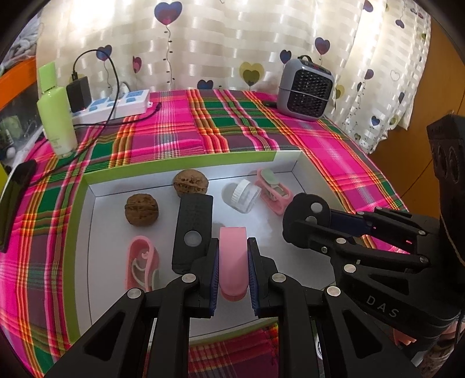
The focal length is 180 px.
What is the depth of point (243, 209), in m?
0.163
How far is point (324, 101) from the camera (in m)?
0.308
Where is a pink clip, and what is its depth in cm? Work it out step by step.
Location: (276, 196)
Edge pixels: (262, 199), (280, 182)
Apparent span = √((280 - 262)² + (199 - 182)²) = 25 px
Actual span ≈ 2.5 cm
Depth = focal length × actual span / apparent span = 180 × 2.5 / 25 = 18.0 cm
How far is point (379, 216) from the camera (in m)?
0.111
